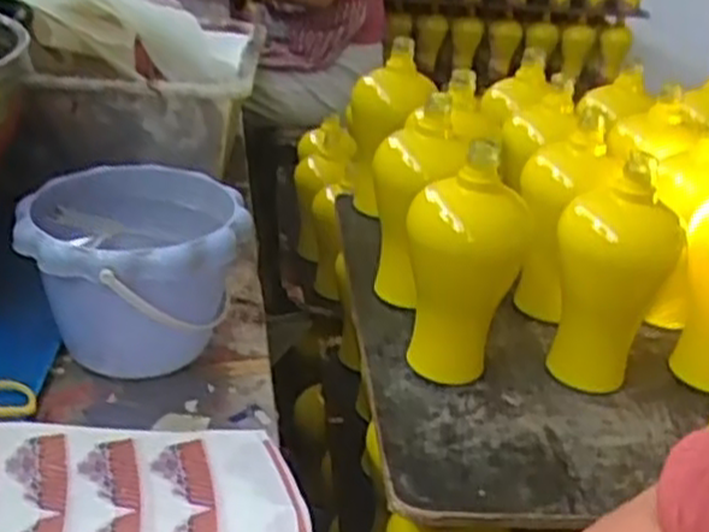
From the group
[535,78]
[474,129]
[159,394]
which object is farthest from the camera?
[535,78]

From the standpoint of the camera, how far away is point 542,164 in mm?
834

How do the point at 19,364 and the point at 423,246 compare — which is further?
the point at 423,246

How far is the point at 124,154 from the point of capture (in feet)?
2.647

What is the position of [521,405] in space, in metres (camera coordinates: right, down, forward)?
(0.145, 0.120, 0.755)

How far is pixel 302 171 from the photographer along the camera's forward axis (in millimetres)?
1496

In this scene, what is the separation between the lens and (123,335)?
1.870ft

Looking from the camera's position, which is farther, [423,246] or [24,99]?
[24,99]

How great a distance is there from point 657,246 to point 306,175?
2.745ft

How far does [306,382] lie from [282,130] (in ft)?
3.885

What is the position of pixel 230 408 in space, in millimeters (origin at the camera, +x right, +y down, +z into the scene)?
(-85, 97, 586)

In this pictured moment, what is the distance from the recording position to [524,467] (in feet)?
2.238

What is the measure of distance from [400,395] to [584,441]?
15.5 centimetres

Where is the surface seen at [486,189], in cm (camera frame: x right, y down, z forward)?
(10.5, -6.1, 69.4)

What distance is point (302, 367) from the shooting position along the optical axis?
4.139ft

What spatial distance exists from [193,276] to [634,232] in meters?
0.380

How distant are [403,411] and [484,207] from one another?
182 mm

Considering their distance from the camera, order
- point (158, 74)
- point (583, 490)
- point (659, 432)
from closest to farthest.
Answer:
1. point (583, 490)
2. point (659, 432)
3. point (158, 74)

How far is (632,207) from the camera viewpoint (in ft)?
2.366

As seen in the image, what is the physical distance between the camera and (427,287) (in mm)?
756

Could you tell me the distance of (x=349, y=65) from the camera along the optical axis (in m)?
2.231

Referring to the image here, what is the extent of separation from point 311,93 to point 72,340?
5.637ft

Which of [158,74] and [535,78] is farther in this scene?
[535,78]
